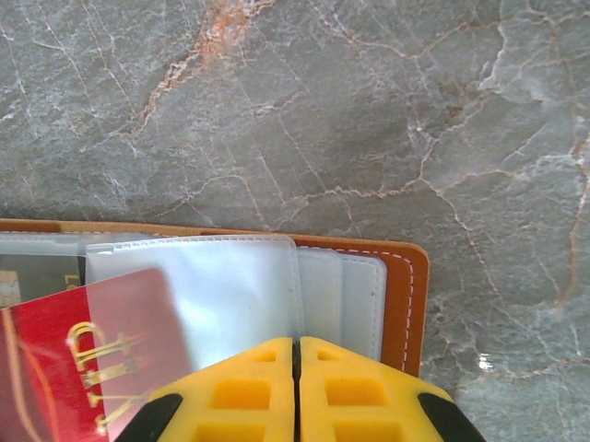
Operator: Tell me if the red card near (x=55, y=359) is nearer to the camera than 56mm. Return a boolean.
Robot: False
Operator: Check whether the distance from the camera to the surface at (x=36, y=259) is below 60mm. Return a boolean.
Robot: False
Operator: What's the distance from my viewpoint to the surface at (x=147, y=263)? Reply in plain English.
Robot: Roughly 91mm.
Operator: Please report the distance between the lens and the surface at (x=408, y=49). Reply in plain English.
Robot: 78mm from the camera.
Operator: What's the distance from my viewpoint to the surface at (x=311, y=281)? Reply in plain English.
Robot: Estimated at 88mm.
